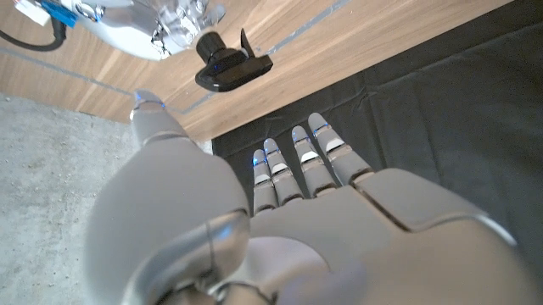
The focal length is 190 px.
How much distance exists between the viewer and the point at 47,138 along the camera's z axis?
60.9cm

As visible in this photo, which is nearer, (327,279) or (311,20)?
(327,279)

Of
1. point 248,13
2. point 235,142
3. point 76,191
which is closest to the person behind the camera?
point 248,13

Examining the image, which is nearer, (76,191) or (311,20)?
(311,20)

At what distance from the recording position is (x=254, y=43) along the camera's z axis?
0.47 metres

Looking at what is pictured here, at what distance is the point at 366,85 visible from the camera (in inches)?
23.90

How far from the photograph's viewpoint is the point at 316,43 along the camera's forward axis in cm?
48.6

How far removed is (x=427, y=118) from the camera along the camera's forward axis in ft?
1.66

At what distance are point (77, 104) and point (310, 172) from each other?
0.87 m

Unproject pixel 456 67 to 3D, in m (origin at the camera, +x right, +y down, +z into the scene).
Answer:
(0.482, -0.212, 0.482)

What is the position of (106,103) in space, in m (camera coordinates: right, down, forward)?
(-0.555, -0.171, 0.651)

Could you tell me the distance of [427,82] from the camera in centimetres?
51.4

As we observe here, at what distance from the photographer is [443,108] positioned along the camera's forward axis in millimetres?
488

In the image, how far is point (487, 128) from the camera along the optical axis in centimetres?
43.8

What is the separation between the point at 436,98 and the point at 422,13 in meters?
0.20

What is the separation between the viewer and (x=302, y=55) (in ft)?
1.71

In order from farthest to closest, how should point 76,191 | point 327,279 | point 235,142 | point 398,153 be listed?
1. point 235,142
2. point 76,191
3. point 398,153
4. point 327,279

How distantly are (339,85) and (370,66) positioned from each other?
10.1 cm

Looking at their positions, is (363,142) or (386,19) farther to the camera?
(363,142)

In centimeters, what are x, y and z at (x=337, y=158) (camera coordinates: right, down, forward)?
(3.7, 0.1, 10.0)

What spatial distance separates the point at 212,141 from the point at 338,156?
3.427ft

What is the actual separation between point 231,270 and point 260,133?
0.82 m

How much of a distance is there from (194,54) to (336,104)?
1.536ft
